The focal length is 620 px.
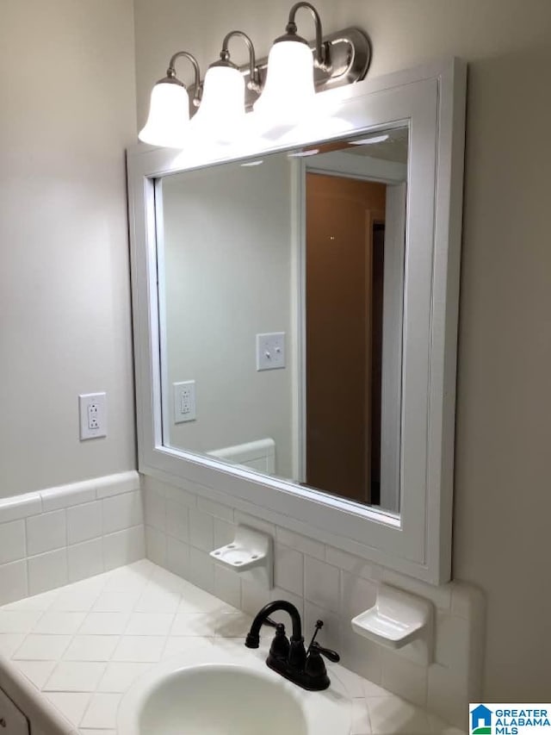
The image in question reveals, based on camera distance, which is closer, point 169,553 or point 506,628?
point 506,628

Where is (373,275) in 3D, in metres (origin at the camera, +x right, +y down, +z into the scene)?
(0.20, -0.19, 1.28)

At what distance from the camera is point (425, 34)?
1002mm

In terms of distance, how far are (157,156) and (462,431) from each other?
0.97 metres

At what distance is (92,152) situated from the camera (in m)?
1.55

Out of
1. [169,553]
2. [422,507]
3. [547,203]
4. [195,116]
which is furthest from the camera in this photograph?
[169,553]

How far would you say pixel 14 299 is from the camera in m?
1.45

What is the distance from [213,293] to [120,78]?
586 mm

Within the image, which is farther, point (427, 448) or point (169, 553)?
point (169, 553)

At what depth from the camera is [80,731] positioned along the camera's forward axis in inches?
41.9

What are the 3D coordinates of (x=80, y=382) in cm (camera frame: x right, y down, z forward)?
(-50, 4, 159)

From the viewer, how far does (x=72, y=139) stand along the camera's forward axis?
59.6 inches

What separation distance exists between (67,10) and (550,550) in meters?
1.54

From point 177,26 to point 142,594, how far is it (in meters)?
1.37

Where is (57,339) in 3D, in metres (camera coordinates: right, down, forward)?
(-0.53, -0.07, 1.53)

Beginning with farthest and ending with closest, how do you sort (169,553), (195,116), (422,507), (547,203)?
1. (169,553)
2. (195,116)
3. (422,507)
4. (547,203)

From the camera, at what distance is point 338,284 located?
4.71ft

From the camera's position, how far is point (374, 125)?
3.47 feet

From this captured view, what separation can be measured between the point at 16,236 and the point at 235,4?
0.70 metres

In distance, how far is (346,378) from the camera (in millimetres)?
1389

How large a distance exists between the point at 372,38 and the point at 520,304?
20.9 inches

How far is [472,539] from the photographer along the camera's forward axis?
1.04m

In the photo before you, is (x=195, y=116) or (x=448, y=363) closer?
(x=448, y=363)
